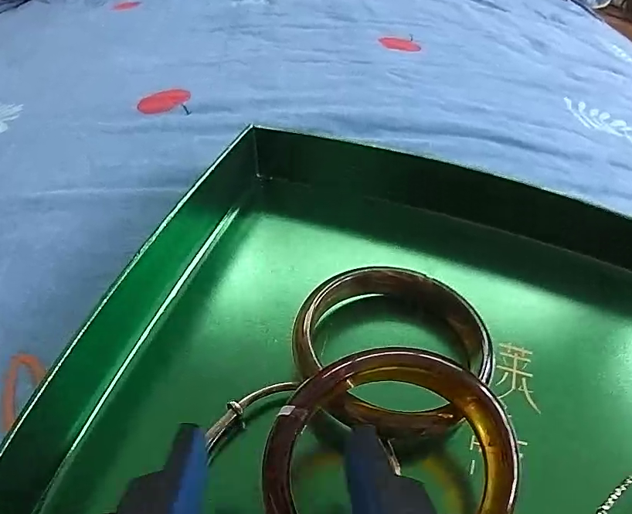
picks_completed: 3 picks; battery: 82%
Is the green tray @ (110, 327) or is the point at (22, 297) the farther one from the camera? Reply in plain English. The point at (22, 297) is further away.
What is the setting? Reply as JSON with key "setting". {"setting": "blue patterned bedding"}
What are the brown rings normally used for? Wearing on the wrist
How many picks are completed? 3 picks are completed.
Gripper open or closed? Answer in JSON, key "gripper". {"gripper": "open"}
